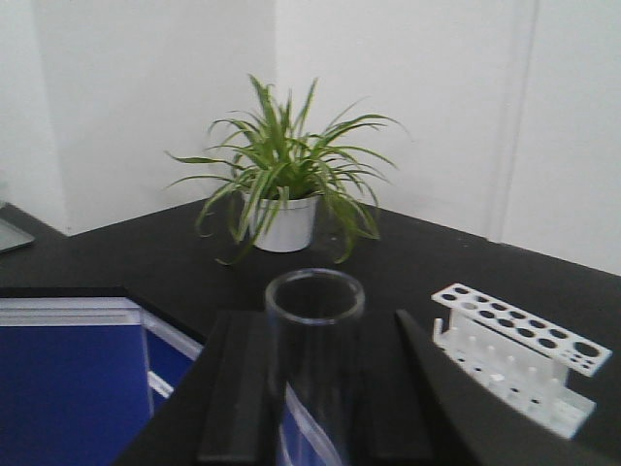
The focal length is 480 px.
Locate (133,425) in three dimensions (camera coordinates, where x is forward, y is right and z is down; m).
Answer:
(1.045, -0.383, 0.451)

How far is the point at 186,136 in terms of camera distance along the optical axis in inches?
50.54

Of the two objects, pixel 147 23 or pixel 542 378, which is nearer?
pixel 542 378

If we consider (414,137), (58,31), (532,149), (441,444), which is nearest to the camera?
(441,444)

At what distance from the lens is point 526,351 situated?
0.628 metres

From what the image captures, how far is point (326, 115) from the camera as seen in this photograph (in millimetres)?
1407

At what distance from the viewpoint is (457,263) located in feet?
3.419

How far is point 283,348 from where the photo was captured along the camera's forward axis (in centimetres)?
9.1

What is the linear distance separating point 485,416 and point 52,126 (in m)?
1.124

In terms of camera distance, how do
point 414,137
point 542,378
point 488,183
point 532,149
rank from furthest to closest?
point 414,137 > point 488,183 > point 532,149 > point 542,378

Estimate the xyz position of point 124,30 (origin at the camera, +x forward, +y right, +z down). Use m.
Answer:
(1.088, -0.419, -0.421)

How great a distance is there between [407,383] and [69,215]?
3.765ft

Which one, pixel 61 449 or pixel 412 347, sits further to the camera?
pixel 61 449

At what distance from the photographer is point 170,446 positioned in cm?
7.1

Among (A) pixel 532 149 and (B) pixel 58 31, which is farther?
(A) pixel 532 149

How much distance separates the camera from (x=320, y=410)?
3.53 inches

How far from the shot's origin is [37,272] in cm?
94.0

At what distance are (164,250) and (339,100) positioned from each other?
0.653 metres

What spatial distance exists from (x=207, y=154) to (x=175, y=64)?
25.7cm

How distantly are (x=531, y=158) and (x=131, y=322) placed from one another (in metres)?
0.923

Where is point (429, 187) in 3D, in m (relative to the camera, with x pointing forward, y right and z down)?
(1.257, 0.311, -0.077)

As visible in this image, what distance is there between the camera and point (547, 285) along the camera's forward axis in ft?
3.172

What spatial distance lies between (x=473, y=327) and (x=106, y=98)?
90.7cm
